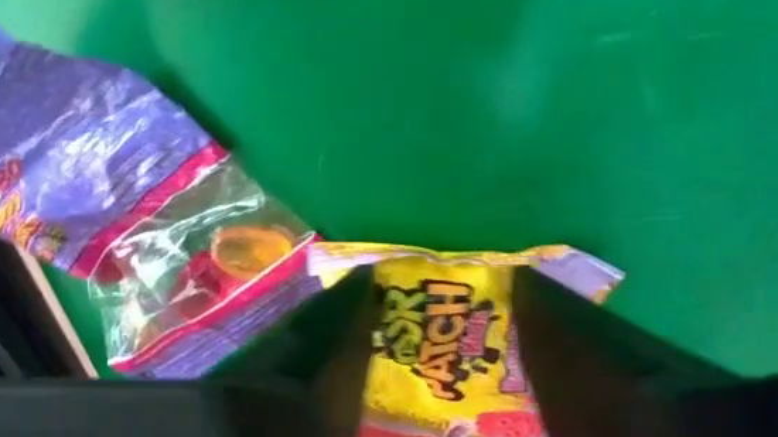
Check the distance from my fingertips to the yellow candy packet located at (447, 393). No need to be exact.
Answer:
approx 1 in
